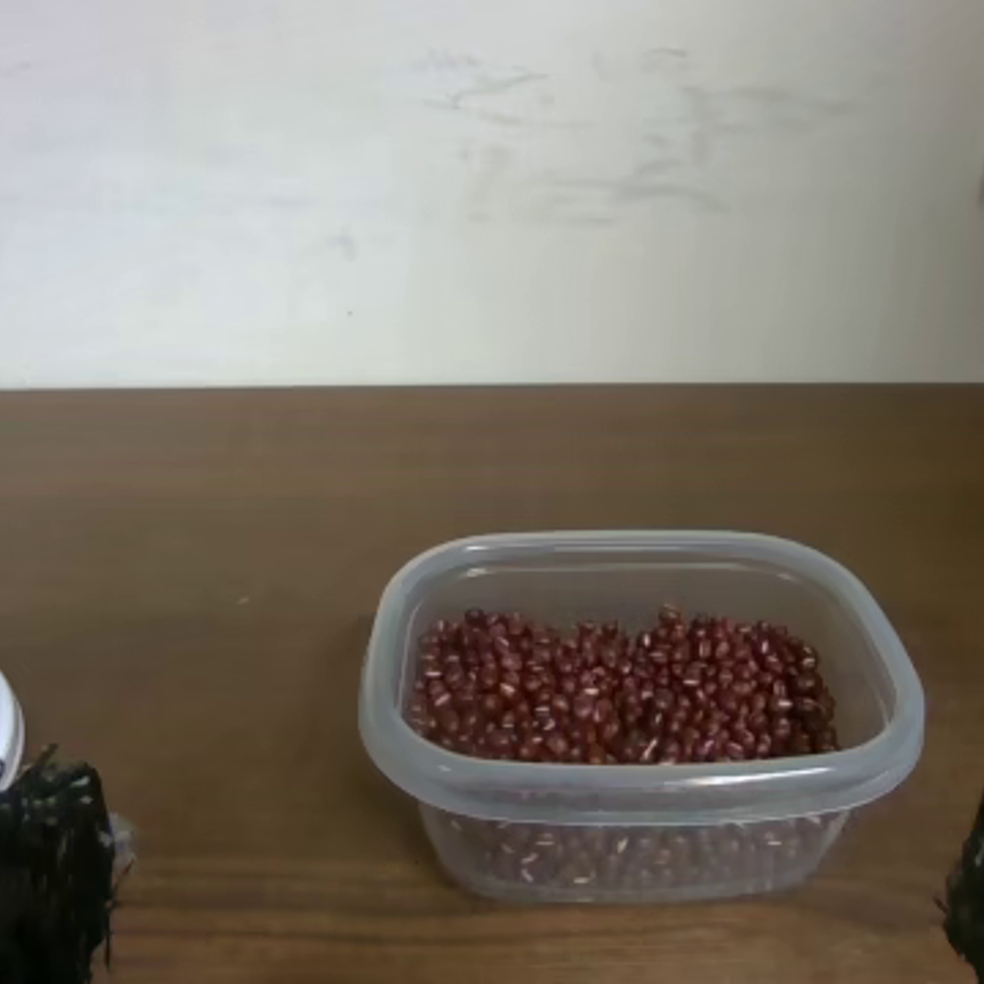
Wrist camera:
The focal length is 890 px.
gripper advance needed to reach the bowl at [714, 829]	4.4 in
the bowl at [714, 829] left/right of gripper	Right
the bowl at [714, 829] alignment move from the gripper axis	Right by 1.8 in and down by 4.5 in
